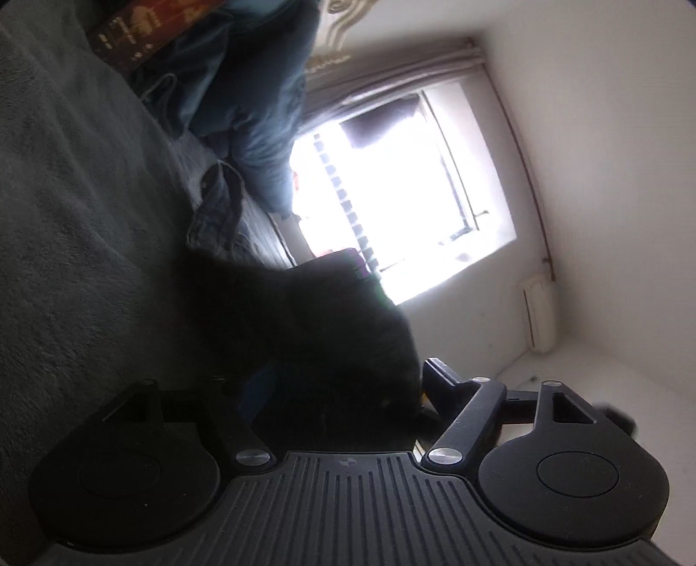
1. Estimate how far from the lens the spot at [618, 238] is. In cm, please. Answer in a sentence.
The distance from the camera to the spot at [618, 238] is 175.1 cm.
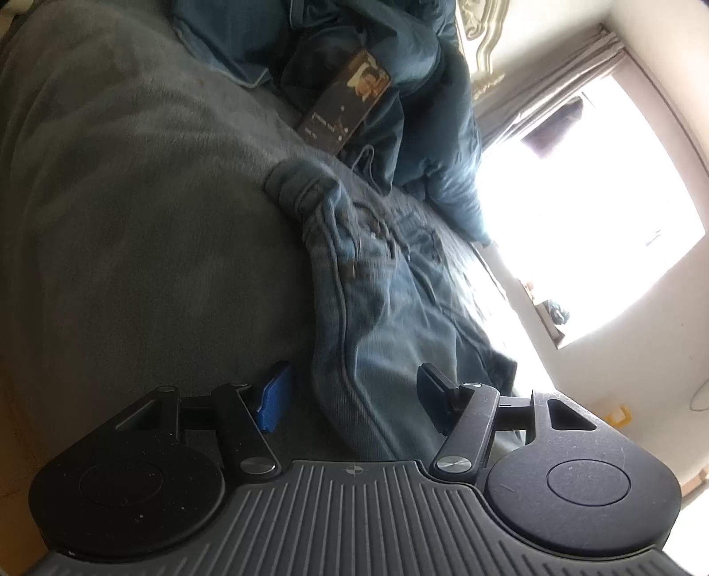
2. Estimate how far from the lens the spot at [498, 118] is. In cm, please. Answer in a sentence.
The distance from the camera to the spot at [498, 118] is 182.5 cm.
